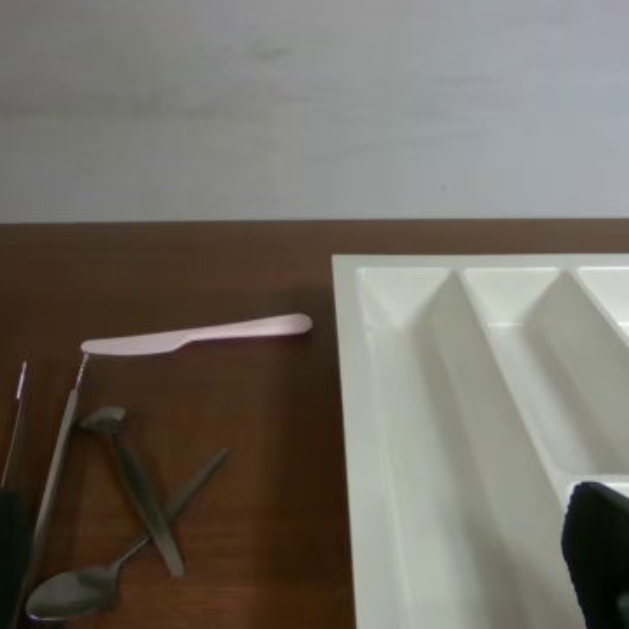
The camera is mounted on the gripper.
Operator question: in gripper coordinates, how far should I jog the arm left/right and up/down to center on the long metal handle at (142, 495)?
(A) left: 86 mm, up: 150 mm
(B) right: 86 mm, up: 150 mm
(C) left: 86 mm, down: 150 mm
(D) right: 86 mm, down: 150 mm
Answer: C
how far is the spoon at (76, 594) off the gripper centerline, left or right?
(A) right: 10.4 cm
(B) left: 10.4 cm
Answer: B
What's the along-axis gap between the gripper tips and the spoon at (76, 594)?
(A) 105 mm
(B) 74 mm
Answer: A
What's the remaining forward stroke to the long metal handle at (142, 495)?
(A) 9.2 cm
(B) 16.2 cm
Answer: B
